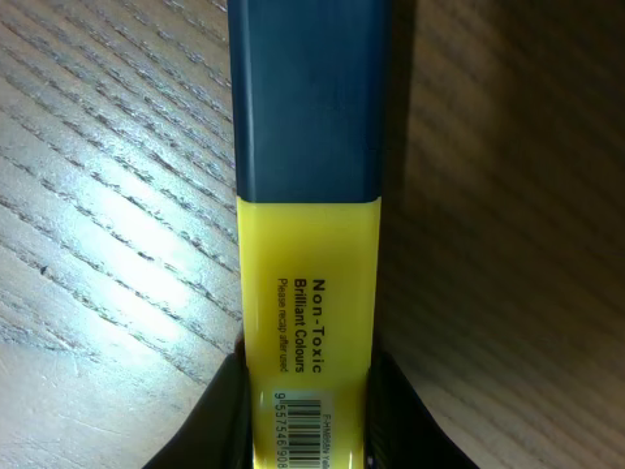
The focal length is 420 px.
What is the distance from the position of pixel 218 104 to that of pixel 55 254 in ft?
0.159

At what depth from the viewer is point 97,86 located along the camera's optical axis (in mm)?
77

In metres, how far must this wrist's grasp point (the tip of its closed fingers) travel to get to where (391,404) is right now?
0.031

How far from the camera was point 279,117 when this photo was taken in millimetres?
62

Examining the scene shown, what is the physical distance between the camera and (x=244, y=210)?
67mm

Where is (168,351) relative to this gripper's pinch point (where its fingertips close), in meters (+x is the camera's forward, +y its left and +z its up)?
(0.003, 0.032, 0.007)

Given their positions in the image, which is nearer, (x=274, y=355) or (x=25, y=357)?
(x=274, y=355)

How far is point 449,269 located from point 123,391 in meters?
0.082

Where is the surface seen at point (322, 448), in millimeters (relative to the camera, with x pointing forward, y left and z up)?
(80, -2, -41)

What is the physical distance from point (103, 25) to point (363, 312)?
68mm

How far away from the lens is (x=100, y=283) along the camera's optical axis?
0.092 meters

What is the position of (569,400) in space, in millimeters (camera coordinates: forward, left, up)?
(101, -62, -40)

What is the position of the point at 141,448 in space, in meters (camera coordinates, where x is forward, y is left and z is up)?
(0.108, 0.044, -0.055)

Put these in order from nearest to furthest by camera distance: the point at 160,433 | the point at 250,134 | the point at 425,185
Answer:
the point at 250,134 < the point at 425,185 < the point at 160,433

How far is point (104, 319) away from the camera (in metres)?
0.095

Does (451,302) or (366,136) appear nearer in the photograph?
(366,136)

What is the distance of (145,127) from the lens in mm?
80

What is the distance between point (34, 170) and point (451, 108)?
0.082 metres

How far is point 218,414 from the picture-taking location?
2.56 inches

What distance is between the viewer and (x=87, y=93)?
7.8 cm

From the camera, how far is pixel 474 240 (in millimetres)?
88

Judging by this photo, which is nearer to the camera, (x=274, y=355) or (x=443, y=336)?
(x=274, y=355)

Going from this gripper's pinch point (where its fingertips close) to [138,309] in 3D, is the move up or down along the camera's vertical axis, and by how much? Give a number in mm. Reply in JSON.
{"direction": "up", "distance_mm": 18}

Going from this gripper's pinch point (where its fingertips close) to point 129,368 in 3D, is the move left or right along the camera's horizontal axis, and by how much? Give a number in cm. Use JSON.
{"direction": "left", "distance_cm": 4.1}

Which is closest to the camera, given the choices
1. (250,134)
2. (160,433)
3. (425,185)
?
(250,134)

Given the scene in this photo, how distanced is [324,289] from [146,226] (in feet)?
0.137

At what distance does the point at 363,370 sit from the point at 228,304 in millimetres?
34
